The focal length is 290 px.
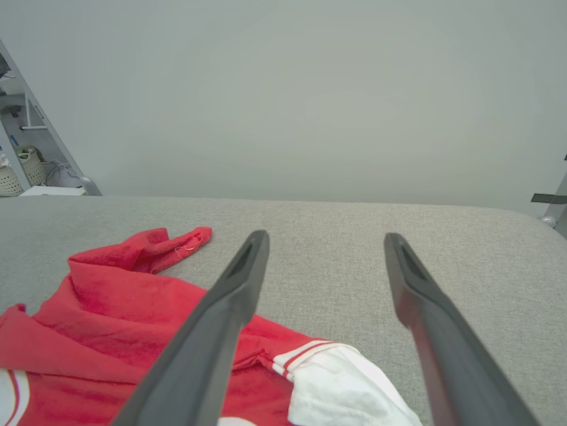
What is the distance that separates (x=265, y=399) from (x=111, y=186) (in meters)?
0.853

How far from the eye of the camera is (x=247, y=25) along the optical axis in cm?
48.4

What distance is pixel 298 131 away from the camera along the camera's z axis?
577mm

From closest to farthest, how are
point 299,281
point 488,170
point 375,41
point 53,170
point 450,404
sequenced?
point 450,404
point 299,281
point 375,41
point 488,170
point 53,170

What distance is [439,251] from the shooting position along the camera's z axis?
0.333 meters

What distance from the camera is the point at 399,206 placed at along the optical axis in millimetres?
431

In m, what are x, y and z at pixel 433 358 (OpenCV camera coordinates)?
(0.034, 0.033, 0.062)

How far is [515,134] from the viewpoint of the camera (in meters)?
0.443

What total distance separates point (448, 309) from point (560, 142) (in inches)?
22.40

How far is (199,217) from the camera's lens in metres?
0.452

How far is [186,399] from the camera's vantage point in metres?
0.059

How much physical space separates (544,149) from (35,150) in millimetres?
1943

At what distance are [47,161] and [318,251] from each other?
1.849 m

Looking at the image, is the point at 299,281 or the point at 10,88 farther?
the point at 10,88

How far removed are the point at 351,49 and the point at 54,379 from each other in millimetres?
544

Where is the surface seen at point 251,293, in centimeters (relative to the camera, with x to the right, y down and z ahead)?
(-1.0, 2.5, 9.0)

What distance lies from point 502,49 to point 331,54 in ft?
0.837

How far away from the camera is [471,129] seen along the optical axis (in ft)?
1.518

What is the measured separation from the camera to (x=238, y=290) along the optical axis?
8.5 centimetres

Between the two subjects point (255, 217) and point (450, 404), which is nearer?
point (450, 404)

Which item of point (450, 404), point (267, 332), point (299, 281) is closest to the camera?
point (450, 404)

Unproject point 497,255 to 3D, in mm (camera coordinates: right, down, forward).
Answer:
(257, 52, 320)
